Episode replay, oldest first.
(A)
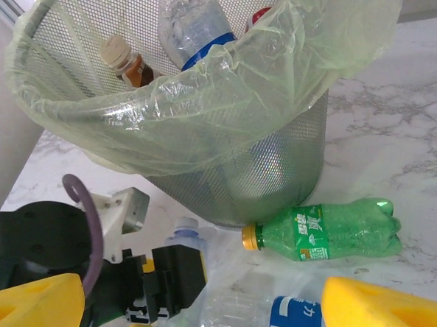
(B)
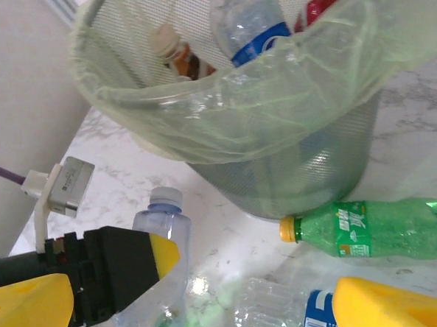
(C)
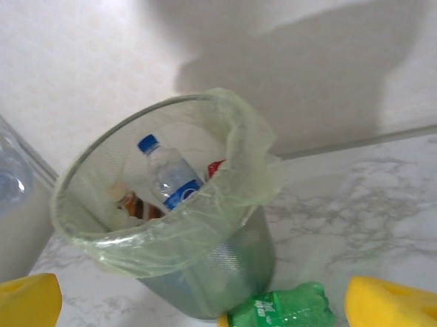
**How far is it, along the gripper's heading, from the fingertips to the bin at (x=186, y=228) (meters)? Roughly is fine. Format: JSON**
{"result_m": 0.16}

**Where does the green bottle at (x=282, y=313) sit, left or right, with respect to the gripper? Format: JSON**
{"result": "right"}

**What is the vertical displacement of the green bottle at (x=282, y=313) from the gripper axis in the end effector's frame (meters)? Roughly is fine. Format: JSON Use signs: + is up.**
{"up_m": -0.25}

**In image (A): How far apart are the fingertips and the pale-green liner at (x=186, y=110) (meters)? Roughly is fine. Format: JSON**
{"result_m": 0.09}

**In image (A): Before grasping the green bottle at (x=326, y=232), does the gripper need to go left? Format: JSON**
{"result": false}

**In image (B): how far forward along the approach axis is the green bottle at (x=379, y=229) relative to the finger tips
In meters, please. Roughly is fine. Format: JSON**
{"result_m": 0.17}

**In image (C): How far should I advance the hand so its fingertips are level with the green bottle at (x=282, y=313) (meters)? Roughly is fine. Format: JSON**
{"result_m": 0.21}

